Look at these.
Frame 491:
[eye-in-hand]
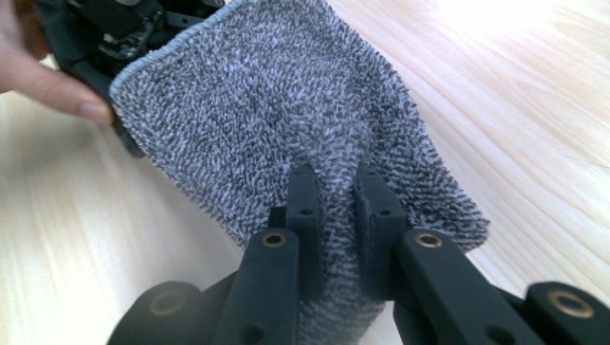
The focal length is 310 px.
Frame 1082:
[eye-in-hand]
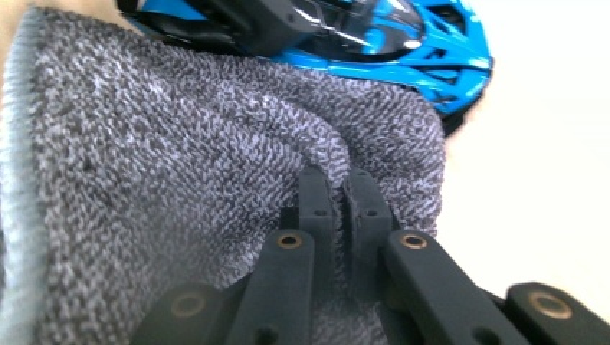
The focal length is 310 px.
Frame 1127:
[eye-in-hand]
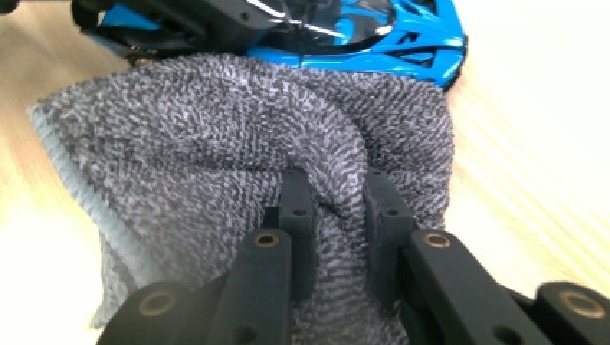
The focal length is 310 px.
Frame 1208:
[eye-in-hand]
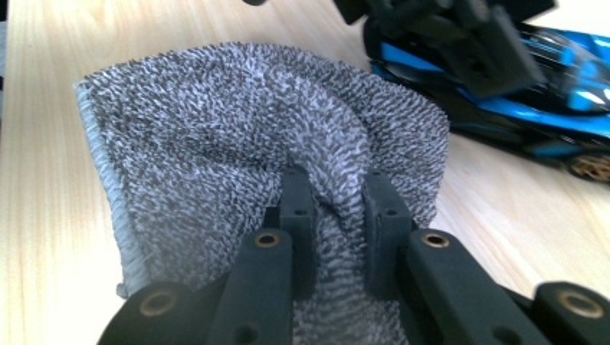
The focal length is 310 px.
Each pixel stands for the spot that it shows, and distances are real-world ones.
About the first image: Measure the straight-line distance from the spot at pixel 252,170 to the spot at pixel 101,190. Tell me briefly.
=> Somewhere around 0.184 m.
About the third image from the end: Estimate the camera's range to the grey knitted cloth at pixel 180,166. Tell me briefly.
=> Estimated at 0.083 m.
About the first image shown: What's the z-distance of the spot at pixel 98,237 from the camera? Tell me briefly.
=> That's 0.211 m.
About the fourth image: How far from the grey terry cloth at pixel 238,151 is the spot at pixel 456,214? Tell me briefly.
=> They're about 0.107 m apart.
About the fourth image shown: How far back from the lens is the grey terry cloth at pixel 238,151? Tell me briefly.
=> 0.091 m.
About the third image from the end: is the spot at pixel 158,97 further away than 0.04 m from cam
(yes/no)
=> yes
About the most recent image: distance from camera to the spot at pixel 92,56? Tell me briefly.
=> The camera is 0.216 m from the spot at pixel 92,56.
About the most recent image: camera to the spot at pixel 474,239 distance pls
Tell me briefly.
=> Its depth is about 0.138 m.
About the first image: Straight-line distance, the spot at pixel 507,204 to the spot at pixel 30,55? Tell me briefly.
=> That's roughly 0.278 m.
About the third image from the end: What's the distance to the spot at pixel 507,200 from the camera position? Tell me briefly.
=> It's 0.121 m away.
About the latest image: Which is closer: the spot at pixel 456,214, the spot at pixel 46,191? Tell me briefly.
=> It looks like the spot at pixel 456,214 is nearer.
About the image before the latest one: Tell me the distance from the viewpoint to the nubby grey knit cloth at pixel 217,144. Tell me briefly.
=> Roughly 0.086 m.
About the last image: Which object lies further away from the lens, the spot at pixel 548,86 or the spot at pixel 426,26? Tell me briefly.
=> The spot at pixel 548,86 lies farther out.
